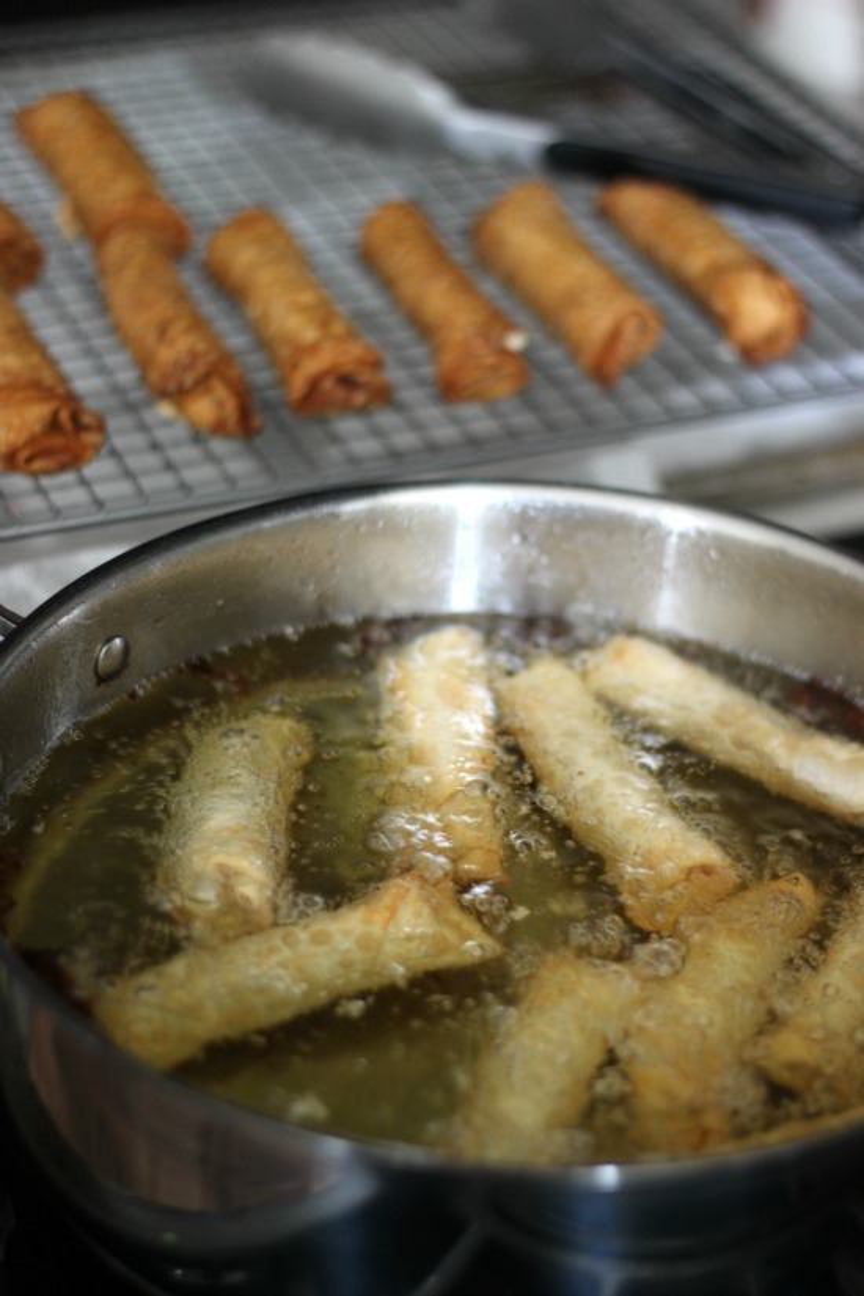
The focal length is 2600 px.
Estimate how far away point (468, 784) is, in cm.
83.1
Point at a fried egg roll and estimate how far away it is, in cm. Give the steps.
Pixel: (289, 971)
Opposite edges: (104, 1028), (472, 918)
Size in the image = sqrt((472 - 104)^2 + (1028 - 918)^2) = 384 px
Physical size ≈ 11.0 cm
Distance = focal length * physical size / size in the image = 2600 * 11.0 / 384 = 74.5 cm
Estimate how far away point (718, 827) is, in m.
0.830
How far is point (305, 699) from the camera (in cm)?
87.4
